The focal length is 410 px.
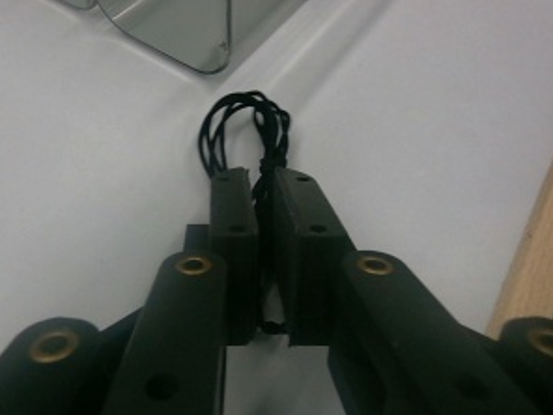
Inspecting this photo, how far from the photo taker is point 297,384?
0.311 feet

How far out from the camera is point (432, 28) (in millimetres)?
161

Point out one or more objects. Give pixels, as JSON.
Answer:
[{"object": "black cord", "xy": [247, 131]}]

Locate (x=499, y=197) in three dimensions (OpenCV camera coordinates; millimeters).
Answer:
(64, -3, 125)

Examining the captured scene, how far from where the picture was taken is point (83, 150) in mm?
122

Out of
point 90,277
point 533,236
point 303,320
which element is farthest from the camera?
point 533,236

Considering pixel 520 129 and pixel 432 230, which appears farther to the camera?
pixel 520 129

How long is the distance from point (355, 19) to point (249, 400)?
0.14 m

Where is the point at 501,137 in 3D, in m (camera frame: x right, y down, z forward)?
(0.071, -0.022, 0.137)

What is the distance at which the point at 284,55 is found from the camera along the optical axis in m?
0.15

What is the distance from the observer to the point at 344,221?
11.7cm

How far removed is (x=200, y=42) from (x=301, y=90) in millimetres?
42

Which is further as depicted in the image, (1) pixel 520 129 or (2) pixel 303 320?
(1) pixel 520 129

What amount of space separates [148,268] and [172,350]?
0.186 ft

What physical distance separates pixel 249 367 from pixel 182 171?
2.34 inches

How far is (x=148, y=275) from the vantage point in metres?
0.10

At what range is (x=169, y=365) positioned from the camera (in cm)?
5.0

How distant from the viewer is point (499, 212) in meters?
0.12
